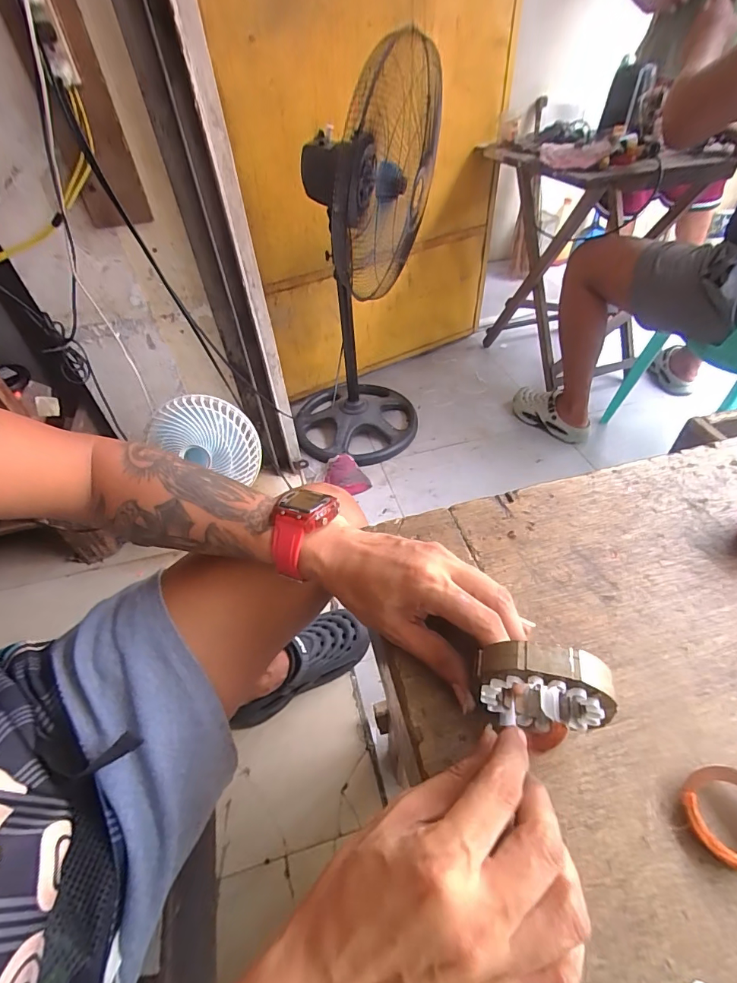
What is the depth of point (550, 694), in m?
0.231
